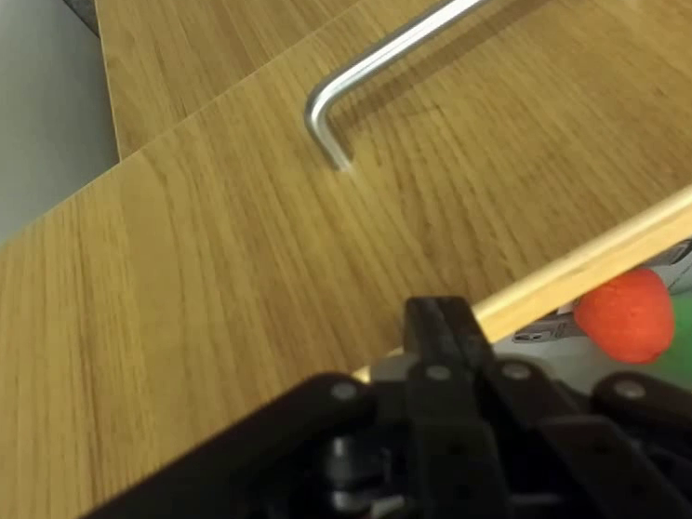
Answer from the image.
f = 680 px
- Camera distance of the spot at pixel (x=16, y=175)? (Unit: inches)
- 19.6 inches
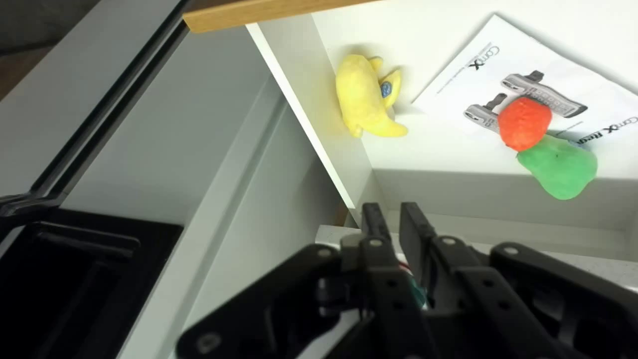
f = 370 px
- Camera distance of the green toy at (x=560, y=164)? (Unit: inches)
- 14.8 inches
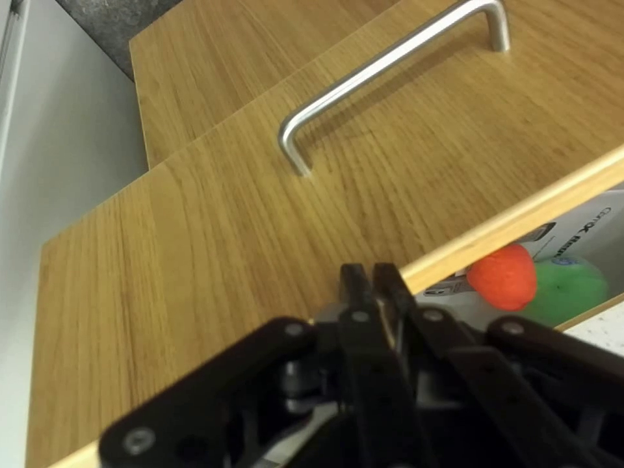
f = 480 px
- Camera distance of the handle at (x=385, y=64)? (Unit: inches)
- 7.6 inches
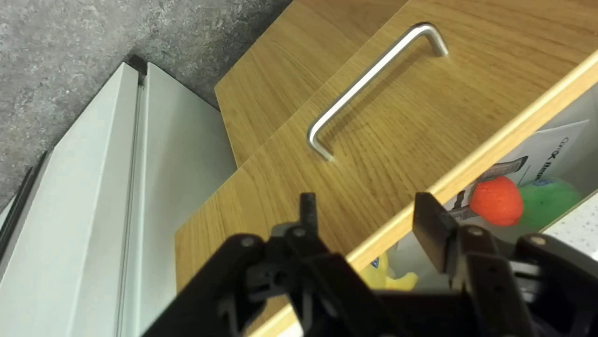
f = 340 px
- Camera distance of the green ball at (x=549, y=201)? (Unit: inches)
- 15.2 inches
